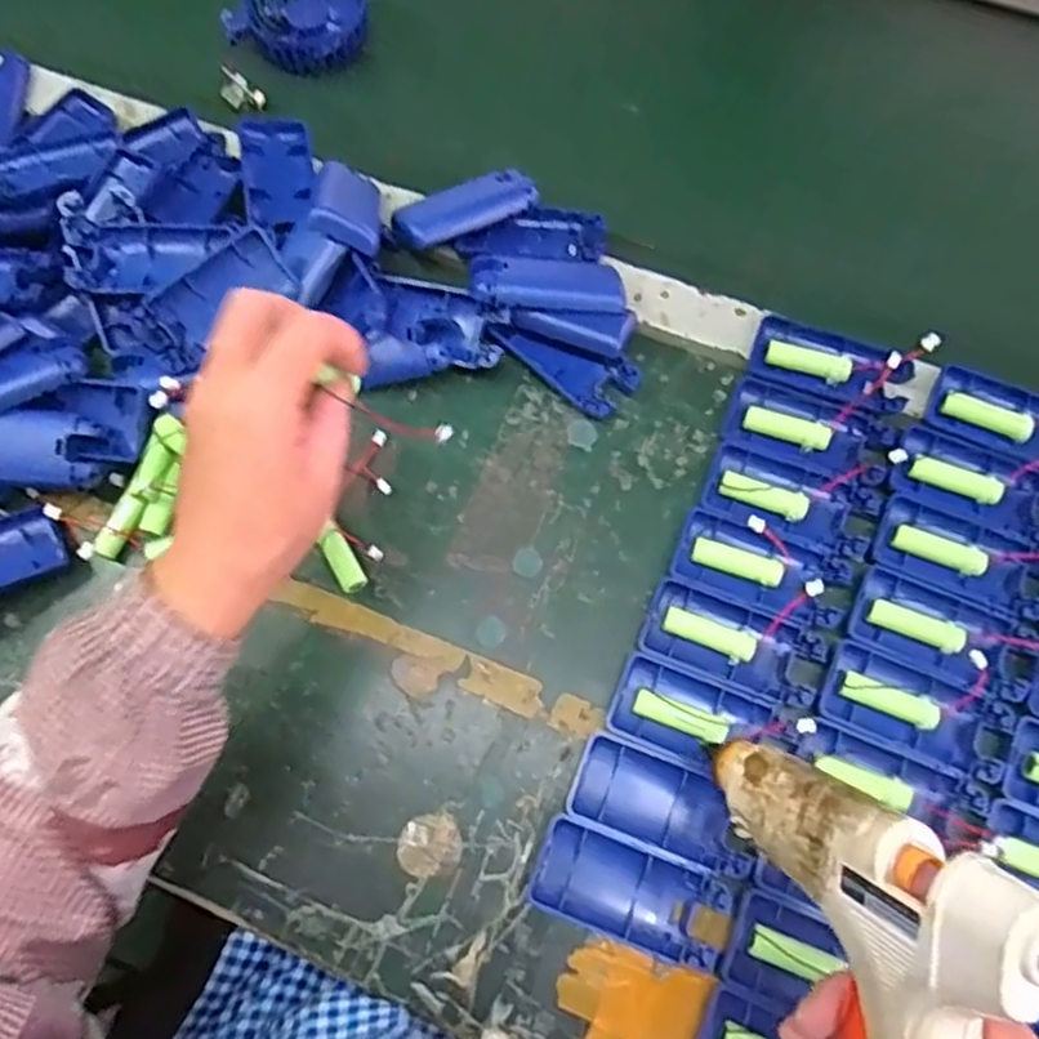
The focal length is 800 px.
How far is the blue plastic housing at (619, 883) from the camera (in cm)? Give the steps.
Endpoints: (537, 861), (725, 938)
Real size ≈ 10.1 cm
Size in the image = √((725 - 537)² + (938 - 861)²) = 203 px
Depth = focal length · real size / size in the image = 800 · 10.1 / 203 = 39.8 cm
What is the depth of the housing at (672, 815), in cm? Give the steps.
Endpoints: (572, 782), (754, 859)
Real size ≈ 10.2 cm
Size in the image = √((754 - 572)² + (859 - 782)²) = 198 px
Depth = focal length · real size / size in the image = 800 · 10.2 / 198 = 41.2 cm
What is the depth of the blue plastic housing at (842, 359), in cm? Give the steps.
Endpoints: (750, 353), (907, 400)
Real size ≈ 9.9 cm
Size in the image = √((907 - 750)² + (400 - 353)²) = 164 px
Depth = focal length · real size / size in the image = 800 · 9.9 / 164 = 48.3 cm
